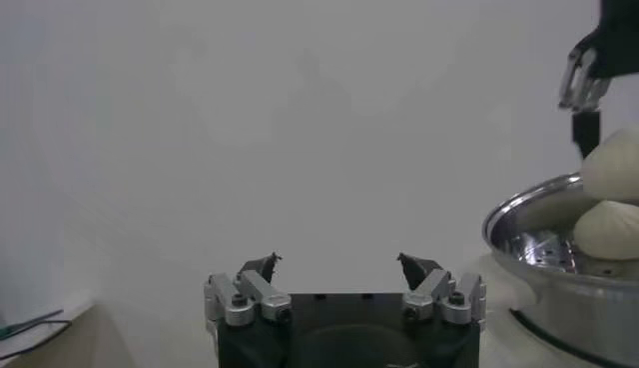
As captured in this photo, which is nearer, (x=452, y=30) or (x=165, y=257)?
(x=452, y=30)

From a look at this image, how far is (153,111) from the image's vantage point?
57.9 centimetres

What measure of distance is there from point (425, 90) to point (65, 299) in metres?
0.78

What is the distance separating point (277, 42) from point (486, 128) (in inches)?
15.49

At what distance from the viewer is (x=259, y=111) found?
1.895 ft

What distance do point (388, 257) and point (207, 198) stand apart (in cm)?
35.6

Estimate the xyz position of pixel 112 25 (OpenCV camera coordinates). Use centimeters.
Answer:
(-35.8, -27.3, 55.7)

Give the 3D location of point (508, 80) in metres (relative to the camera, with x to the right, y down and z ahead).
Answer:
(0.321, -0.179, 0.558)

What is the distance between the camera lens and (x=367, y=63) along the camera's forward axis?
561 mm

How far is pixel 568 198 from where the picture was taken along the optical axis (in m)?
0.41

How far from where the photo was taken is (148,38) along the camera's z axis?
56.0cm

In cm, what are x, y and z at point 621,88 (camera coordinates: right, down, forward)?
(50.5, -16.3, 54.8)

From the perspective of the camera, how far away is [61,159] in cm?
59.0

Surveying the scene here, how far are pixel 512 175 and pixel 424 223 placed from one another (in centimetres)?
17.8

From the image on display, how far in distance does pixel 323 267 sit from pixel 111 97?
49.0 centimetres

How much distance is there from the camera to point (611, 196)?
0.26 metres

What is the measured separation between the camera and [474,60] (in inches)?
21.83

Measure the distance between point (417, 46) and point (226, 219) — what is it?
0.46m

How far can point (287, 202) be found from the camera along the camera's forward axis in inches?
23.78
